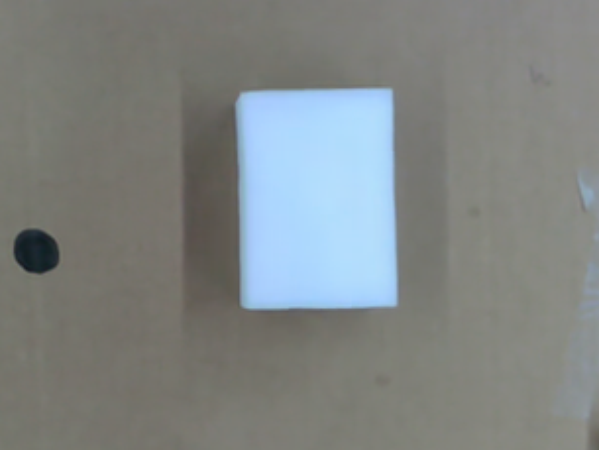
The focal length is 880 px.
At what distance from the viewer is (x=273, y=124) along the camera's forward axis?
411mm

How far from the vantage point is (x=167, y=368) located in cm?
43.0

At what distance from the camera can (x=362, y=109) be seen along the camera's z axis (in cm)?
41.7

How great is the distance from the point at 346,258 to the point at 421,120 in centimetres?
8.7

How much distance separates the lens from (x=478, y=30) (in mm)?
460

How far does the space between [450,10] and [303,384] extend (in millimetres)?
197

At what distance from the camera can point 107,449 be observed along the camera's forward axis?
0.42 meters

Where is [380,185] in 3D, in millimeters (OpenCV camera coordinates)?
(36, -18, 417)

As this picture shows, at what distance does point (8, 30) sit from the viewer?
42.5cm

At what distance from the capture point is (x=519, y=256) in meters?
0.46

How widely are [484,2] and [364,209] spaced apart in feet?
0.41

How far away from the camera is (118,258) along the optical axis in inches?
16.86

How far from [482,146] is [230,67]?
130mm

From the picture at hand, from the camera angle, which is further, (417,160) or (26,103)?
(417,160)

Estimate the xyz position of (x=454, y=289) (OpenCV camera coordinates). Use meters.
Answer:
(0.076, 0.032, 0.453)

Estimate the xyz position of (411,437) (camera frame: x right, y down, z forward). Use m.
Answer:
(0.055, 0.106, 0.447)

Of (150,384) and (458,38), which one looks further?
(458,38)

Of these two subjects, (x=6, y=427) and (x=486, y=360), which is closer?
(x=6, y=427)

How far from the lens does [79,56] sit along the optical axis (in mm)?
430

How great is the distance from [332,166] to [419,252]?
70mm
